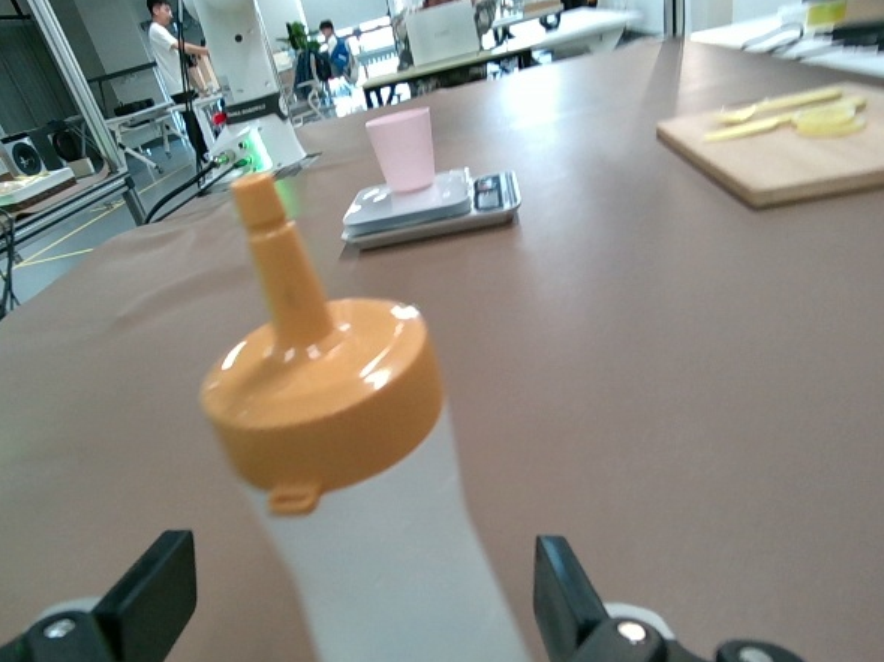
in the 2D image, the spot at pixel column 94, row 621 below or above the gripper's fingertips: below
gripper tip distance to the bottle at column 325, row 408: 7.1 cm
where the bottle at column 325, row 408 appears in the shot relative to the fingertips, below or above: above
